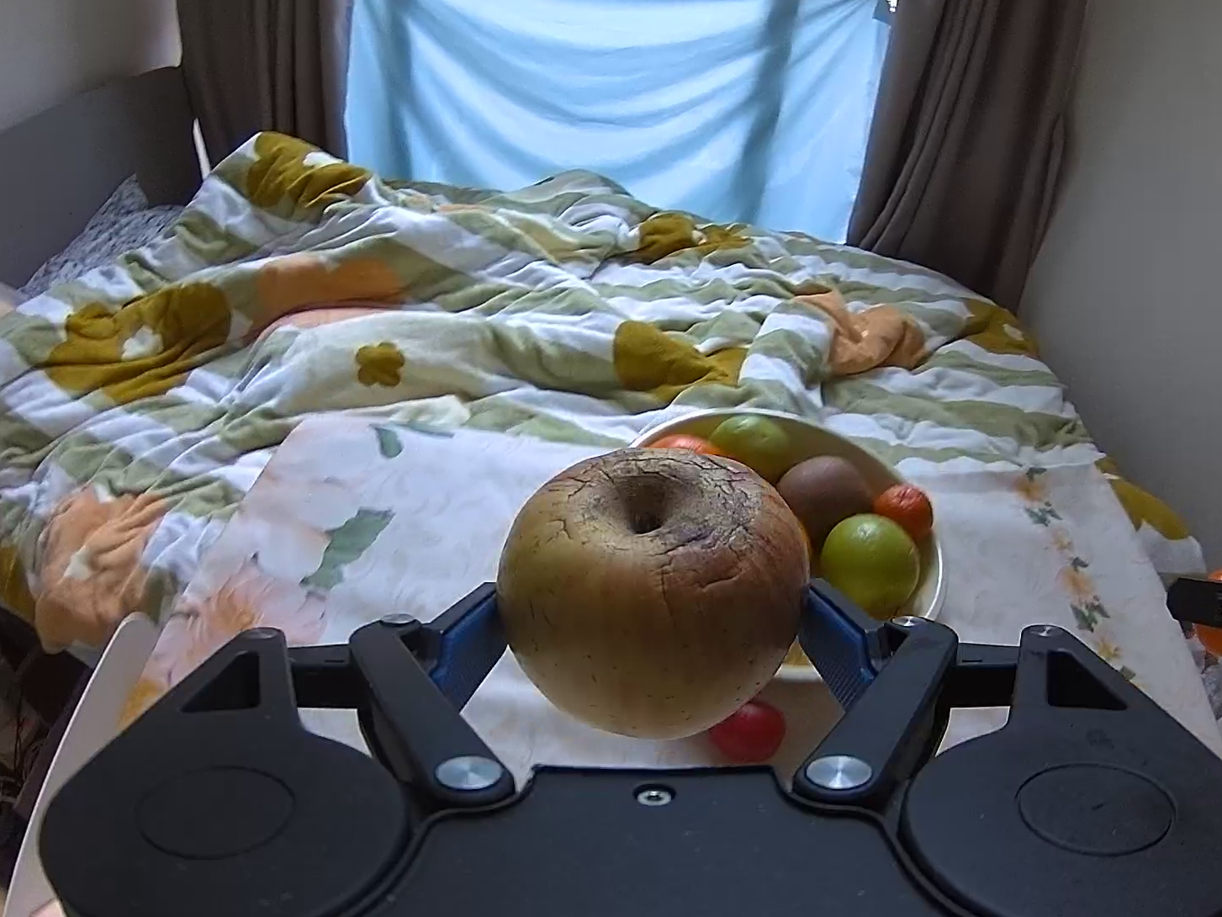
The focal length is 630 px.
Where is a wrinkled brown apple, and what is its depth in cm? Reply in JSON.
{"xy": [652, 581], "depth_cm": 11.0}
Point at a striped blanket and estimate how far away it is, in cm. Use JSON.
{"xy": [563, 308], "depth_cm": 83.1}
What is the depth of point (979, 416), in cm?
81.9
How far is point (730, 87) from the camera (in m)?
1.28
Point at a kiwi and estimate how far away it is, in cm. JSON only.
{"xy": [824, 490], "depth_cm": 33.9}
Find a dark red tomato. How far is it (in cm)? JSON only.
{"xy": [749, 737], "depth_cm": 24.9}
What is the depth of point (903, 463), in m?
0.69
